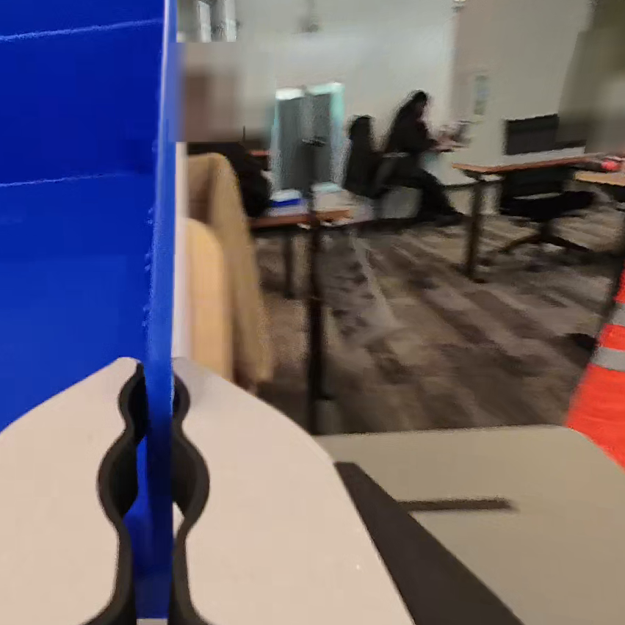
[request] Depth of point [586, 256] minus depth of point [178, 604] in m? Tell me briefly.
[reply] Approximately 5.04 meters.
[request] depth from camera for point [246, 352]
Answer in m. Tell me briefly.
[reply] Depth: 1.91 meters.
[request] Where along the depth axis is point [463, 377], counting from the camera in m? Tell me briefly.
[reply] I'd say 2.88 meters.
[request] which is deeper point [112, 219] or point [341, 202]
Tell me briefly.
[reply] point [341, 202]
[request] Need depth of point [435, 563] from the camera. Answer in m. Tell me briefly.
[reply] It's 0.08 meters away.
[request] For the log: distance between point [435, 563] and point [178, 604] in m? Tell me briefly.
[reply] They're about 0.03 meters apart.
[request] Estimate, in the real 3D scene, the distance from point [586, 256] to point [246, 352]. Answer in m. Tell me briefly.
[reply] 3.85 meters
